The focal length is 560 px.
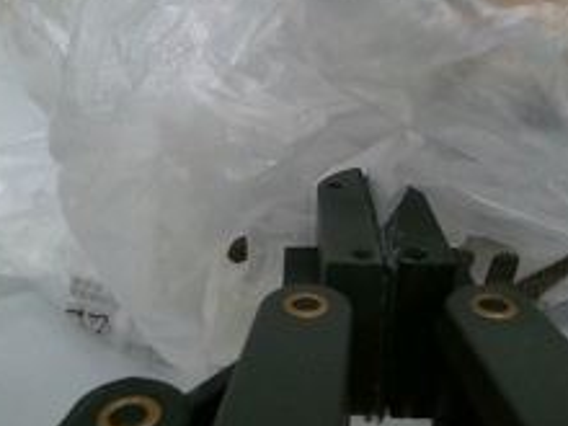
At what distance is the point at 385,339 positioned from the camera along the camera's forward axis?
0.085 m

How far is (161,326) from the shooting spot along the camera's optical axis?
157 mm

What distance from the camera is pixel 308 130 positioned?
0.397 feet

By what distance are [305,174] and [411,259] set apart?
43mm

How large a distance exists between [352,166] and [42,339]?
128 mm

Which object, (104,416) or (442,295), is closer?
(104,416)

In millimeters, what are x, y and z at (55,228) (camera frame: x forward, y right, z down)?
(198, -79, 5)

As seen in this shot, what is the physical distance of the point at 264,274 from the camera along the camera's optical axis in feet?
0.429

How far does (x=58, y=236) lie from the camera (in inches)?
7.74

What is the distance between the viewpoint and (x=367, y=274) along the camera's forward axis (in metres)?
0.082

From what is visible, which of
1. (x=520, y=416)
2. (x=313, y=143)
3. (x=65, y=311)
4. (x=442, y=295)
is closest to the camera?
(x=520, y=416)

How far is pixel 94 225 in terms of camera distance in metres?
0.154

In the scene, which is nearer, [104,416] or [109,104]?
[104,416]

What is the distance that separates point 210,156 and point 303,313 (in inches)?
2.70

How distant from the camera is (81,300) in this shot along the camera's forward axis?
19.1 centimetres

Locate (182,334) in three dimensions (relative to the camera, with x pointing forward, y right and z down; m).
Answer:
(0.155, -0.028, 0.033)

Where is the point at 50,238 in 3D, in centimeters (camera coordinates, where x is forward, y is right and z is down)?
(19.7, -8.1, 0.9)

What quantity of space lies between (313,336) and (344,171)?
2.18 inches

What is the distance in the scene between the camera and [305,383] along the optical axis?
60 millimetres

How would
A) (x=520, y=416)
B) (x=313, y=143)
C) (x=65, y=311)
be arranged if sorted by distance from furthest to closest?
(x=65, y=311) → (x=313, y=143) → (x=520, y=416)
